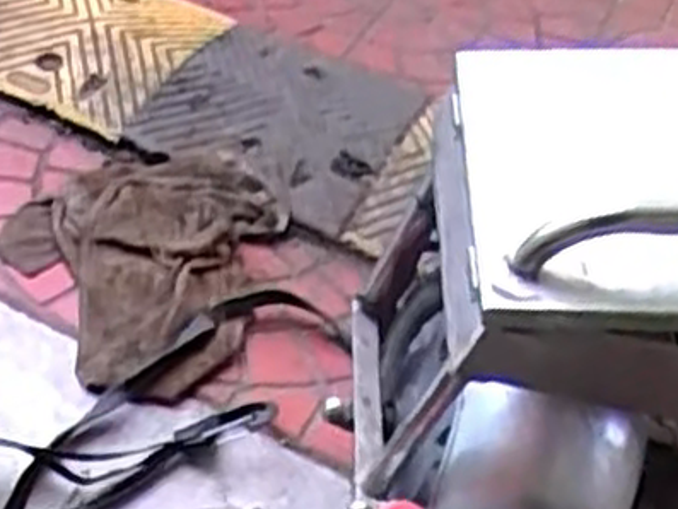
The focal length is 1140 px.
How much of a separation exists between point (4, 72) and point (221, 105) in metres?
0.24

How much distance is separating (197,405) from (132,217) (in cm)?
20.9

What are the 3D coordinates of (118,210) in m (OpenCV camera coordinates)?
(-0.203, -0.040, 1.041)

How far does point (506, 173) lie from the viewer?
2.142 ft

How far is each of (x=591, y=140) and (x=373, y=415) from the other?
22.1 centimetres

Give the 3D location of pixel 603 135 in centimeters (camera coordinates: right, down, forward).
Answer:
(14.4, -6.6, 67.1)

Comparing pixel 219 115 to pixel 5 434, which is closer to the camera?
pixel 5 434

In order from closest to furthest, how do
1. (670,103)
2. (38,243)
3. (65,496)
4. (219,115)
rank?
(670,103) < (65,496) < (38,243) < (219,115)

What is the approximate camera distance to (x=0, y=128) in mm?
1117

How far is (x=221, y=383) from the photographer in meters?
0.94

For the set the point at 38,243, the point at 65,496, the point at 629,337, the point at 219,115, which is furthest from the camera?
the point at 219,115

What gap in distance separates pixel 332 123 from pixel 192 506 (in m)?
0.50

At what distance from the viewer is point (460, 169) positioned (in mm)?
643

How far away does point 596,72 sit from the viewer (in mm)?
671

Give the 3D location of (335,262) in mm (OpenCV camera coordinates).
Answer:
(-5, 7, 1097)

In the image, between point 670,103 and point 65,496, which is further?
point 65,496

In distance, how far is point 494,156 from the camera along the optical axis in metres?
0.65

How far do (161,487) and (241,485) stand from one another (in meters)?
0.06

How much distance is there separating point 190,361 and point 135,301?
77 mm

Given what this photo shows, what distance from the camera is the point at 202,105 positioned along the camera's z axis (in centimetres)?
119.6

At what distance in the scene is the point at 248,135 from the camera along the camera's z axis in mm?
1180

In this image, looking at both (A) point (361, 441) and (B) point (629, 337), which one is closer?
(B) point (629, 337)

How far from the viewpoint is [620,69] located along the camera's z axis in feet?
2.21
